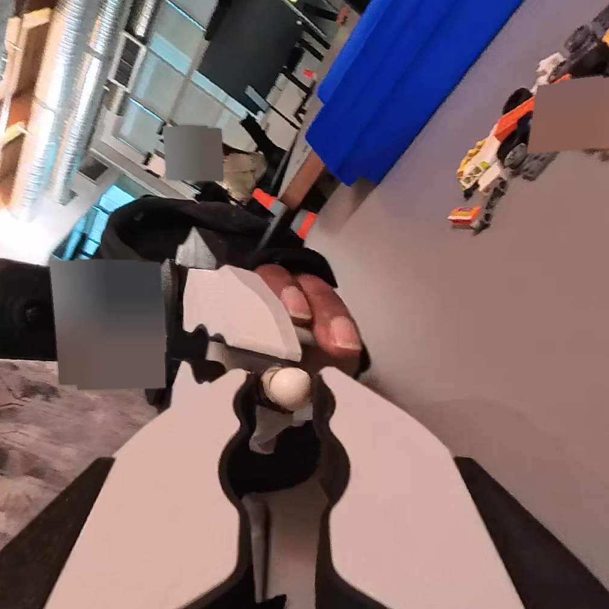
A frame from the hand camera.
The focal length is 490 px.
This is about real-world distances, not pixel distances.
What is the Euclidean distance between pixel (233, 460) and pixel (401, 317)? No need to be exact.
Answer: 28cm
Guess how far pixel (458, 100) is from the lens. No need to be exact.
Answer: 53cm
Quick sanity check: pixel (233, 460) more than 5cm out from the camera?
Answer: yes
